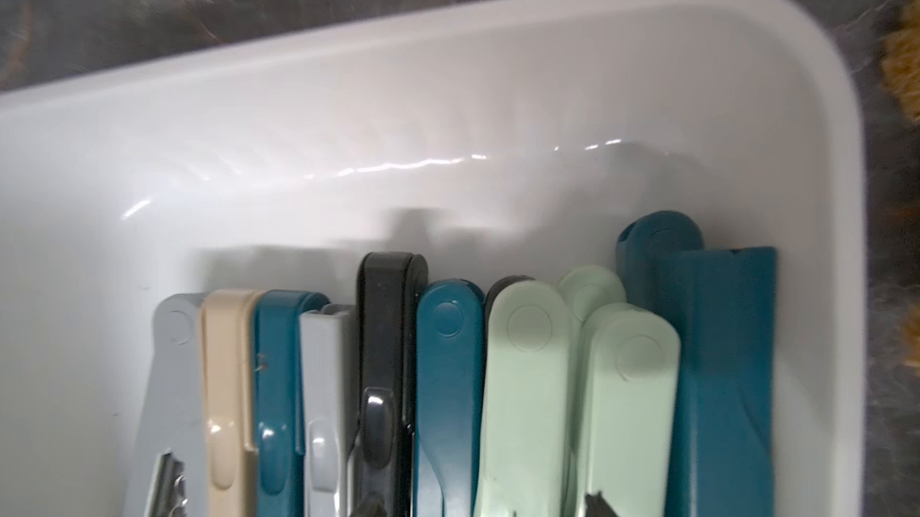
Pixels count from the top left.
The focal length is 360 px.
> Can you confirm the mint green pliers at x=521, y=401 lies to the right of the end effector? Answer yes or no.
Yes.
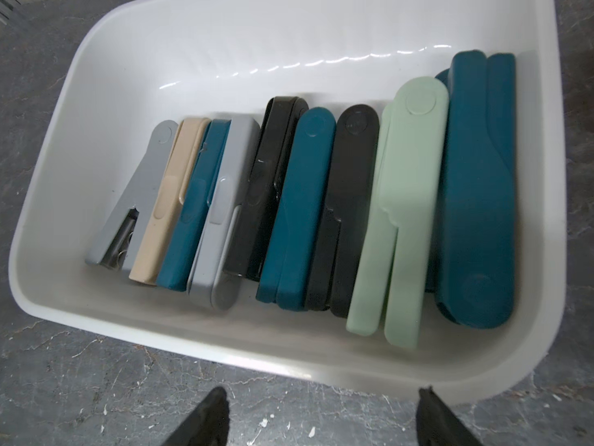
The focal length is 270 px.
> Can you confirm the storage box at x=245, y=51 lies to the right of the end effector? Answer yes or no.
No.
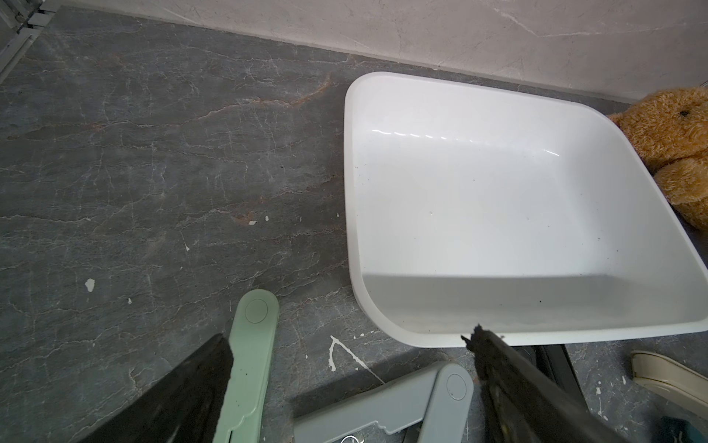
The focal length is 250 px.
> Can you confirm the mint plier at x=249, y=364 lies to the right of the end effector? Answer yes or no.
No.
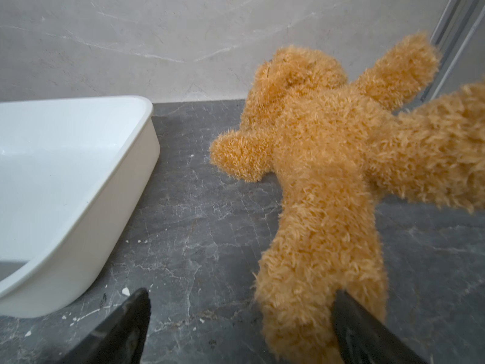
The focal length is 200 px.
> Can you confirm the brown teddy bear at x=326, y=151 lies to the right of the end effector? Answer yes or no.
Yes.
